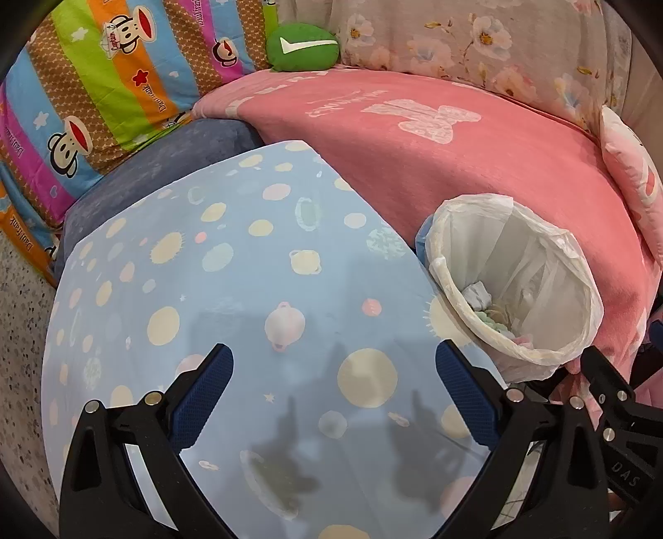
- Figure out whether the spot at pixel (453,464) or the spot at pixel (295,320) is nearer the camera.
- The spot at pixel (453,464).
- How far is the spot at pixel (464,370) from where the picture was taken (cm)? Roughly is fine.
- That's 8 cm.
- From this vantage point, how far off is the blue planet-print tablecloth at (231,290) (cm)? Roughly is fine.
- The blue planet-print tablecloth at (231,290) sits about 27 cm away.
- I'm trying to figure out if the bin at (513,290) or the spot at pixel (433,472) is closer to the camera. Which?
- It looks like the spot at pixel (433,472) is nearer.
- the depth at the spot at pixel (324,287) (cm)? Roughly is fine.
- Roughly 27 cm.
- am i right that the spot at pixel (123,191) is further from camera than the spot at pixel (260,356)
- yes
